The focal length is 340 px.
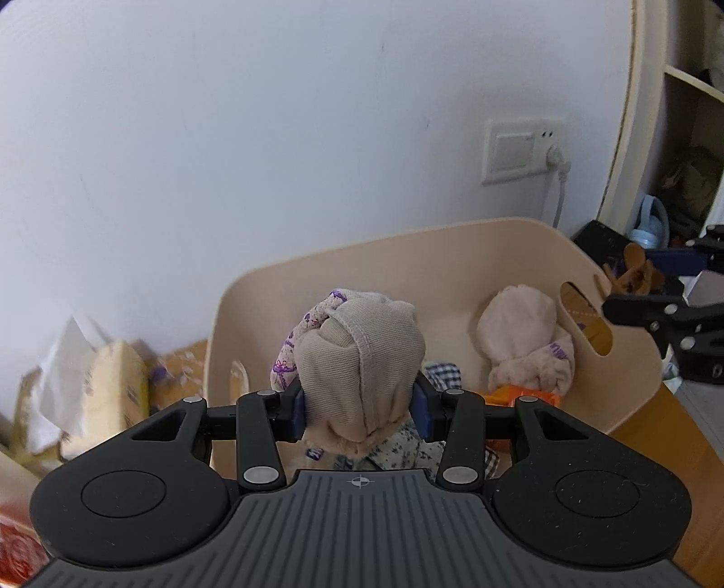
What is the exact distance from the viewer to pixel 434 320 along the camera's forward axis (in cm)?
34.1

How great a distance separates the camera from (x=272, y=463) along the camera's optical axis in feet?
0.216

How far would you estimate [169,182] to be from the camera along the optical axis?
0.245m

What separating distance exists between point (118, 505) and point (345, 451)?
101mm

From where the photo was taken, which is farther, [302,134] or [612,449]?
[302,134]

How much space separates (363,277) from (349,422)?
181 mm

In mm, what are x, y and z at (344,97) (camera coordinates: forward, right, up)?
(265, -14, 178)

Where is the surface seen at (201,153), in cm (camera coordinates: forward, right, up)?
(24.4, -13.4, 12.1)

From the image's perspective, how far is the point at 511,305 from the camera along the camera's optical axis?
0.914ft

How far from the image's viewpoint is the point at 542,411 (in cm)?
8.4

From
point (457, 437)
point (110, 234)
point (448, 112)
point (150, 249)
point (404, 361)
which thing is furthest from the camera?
point (448, 112)

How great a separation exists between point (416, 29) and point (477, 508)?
348mm

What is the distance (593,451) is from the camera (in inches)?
2.32

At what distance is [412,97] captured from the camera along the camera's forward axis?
0.288 metres

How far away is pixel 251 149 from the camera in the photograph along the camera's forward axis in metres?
0.262

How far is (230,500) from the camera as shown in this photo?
5.4cm

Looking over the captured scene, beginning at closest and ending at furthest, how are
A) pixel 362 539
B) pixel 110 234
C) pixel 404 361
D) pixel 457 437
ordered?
pixel 362 539, pixel 457 437, pixel 404 361, pixel 110 234

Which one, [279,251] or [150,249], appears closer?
[150,249]

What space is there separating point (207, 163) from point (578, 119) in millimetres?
520

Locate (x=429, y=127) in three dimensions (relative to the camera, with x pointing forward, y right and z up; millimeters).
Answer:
(318, 72, 178)

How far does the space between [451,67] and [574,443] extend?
13.74 inches

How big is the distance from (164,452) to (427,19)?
36.2 centimetres
